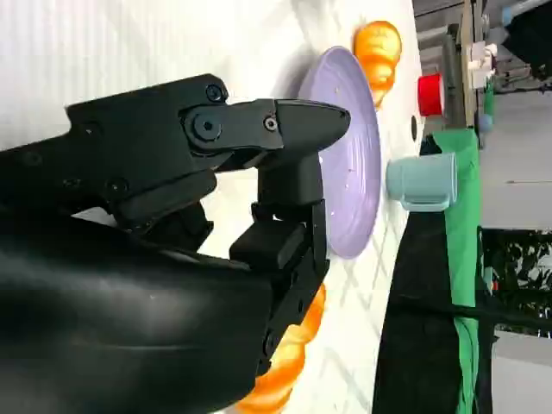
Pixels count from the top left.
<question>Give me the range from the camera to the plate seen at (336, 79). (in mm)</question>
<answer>Somewhere near 327 millimetres.</answer>
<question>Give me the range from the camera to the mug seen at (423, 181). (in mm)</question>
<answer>Somewhere near 502 millimetres.</answer>
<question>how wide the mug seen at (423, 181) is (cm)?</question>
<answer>It measures about 9.8 centimetres.</answer>
